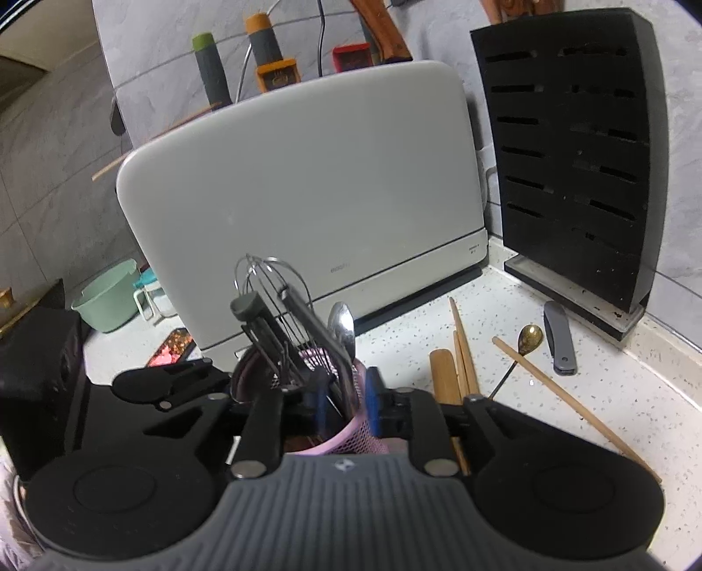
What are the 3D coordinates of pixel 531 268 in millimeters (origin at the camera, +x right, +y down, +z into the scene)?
(202, -30, 317)

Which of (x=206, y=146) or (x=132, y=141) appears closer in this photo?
(x=206, y=146)

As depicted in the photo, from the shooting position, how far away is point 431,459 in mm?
59

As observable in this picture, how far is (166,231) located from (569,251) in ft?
1.159

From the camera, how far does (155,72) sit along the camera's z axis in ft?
0.960

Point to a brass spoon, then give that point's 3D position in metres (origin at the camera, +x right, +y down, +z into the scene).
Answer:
(529,338), at (0.177, 0.041, 0.283)

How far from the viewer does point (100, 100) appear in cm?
57.9

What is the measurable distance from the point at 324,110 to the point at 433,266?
0.217 metres

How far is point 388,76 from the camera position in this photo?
0.264 metres

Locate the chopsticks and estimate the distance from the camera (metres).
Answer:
[572, 402], 0.218 metres

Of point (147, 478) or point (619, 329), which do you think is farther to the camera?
point (619, 329)

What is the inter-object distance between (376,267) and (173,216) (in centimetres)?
21.5

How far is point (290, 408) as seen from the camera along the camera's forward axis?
0.304ft

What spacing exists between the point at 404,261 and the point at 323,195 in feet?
0.402

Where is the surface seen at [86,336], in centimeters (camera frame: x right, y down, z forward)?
(-67.2, 10.3, 64.9)

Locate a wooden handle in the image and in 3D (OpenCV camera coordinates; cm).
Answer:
(445,378), at (9.3, 7.6, 29.1)

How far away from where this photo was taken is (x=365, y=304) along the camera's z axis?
0.372m

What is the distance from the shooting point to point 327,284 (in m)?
0.345

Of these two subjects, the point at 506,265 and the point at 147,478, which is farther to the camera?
the point at 506,265

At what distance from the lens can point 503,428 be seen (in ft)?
0.235
